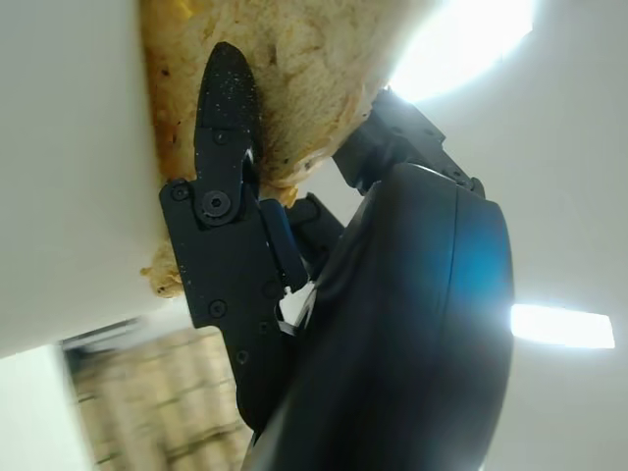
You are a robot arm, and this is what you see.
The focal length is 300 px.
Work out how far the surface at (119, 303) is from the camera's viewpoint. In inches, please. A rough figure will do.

5 in

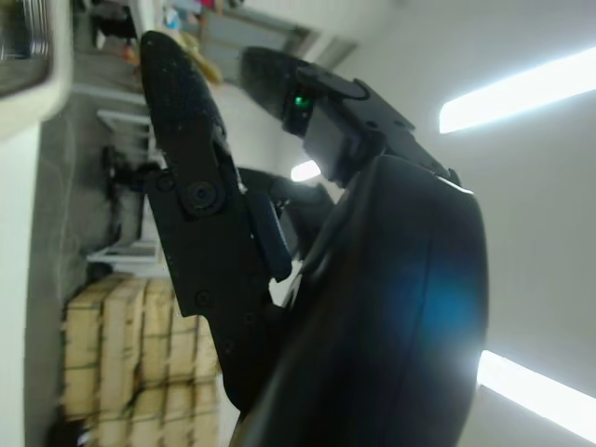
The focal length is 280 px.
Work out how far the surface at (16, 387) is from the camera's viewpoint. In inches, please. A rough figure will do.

16 in

